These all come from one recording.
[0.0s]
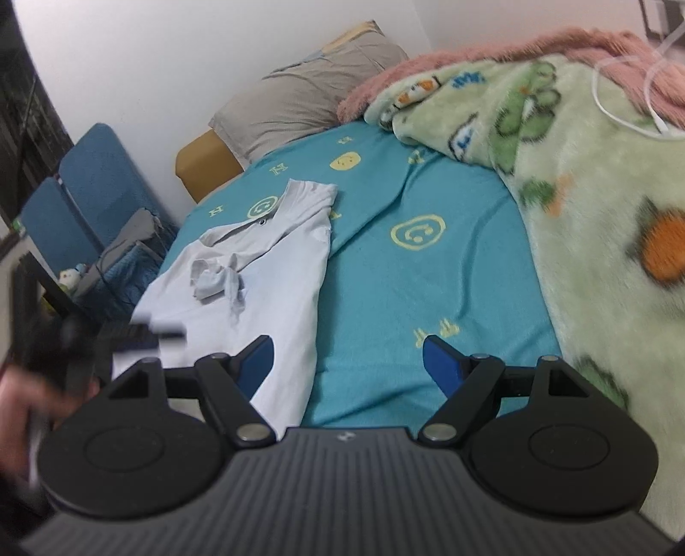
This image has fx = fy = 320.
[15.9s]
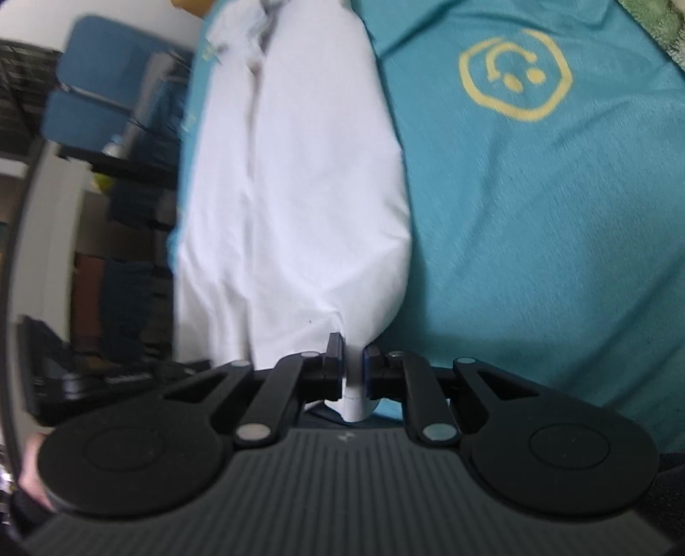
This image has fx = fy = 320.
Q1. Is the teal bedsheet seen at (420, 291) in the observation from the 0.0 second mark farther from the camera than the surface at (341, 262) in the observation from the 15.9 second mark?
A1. Yes.

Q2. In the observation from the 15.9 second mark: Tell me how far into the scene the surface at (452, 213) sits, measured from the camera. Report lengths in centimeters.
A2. 16

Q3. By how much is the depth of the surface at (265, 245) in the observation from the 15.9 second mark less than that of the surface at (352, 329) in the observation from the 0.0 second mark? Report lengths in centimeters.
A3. 7

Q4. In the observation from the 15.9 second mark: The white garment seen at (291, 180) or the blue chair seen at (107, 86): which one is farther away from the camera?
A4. blue chair

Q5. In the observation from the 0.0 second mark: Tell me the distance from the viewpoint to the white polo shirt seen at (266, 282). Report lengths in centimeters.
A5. 42

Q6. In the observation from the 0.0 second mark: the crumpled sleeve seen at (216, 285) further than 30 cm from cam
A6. Yes.

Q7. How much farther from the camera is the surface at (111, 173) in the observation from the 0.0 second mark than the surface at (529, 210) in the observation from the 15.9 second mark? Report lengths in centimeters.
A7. 90

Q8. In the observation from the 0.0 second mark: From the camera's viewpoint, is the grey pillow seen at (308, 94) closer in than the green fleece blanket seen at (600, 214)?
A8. No.

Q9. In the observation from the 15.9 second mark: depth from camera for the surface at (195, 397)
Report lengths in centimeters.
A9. 7

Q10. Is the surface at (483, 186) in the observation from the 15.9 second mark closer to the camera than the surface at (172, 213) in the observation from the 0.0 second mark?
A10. Yes.

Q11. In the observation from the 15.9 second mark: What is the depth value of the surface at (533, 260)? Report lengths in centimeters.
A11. 14

